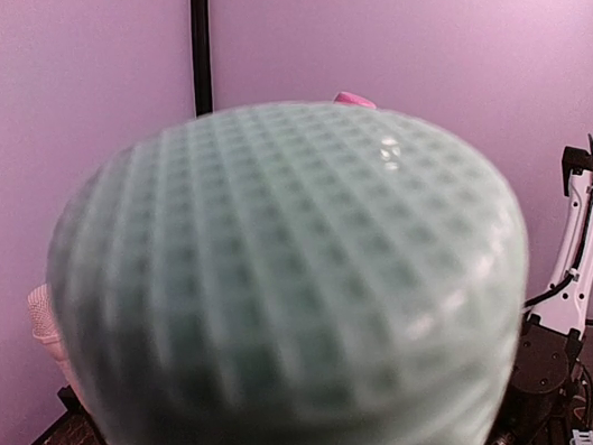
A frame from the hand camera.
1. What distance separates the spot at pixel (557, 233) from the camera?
67.3 cm
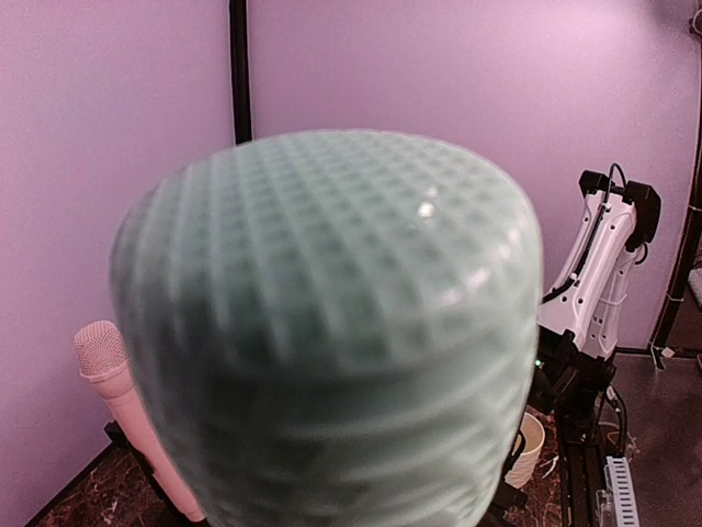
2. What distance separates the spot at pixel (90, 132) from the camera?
46.5 cm
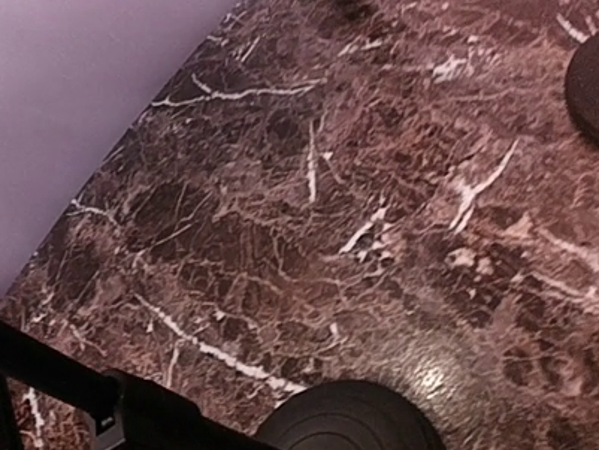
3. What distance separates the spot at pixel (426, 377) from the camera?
24.2 cm
